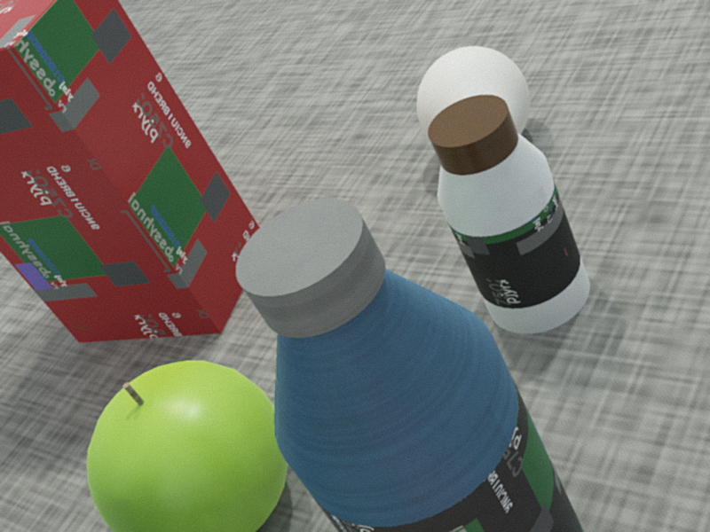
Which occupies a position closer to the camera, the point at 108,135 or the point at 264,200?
the point at 108,135

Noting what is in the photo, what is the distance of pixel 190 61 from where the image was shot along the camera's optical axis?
0.72 m

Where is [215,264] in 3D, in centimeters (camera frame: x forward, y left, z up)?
(46.0, 6.8, 0.1)

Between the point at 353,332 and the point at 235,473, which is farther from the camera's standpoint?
the point at 235,473

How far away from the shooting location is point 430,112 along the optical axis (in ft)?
1.48

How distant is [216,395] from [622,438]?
0.464ft

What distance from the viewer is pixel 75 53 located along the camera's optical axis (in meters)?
0.39

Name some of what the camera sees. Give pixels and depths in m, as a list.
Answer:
- bottle [507, 216]: 0.340 m

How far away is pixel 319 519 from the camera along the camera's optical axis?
1.161 ft

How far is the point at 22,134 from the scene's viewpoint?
0.40 metres

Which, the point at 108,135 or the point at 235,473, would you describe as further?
the point at 108,135

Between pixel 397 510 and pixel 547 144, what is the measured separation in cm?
28.7

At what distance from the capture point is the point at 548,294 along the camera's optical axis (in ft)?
1.20

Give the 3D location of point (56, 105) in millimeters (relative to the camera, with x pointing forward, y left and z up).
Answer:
(377, 119, 64)

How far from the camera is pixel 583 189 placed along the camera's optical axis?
429 millimetres

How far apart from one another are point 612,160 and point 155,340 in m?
0.24

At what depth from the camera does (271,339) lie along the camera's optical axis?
442mm

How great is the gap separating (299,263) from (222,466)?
0.477ft
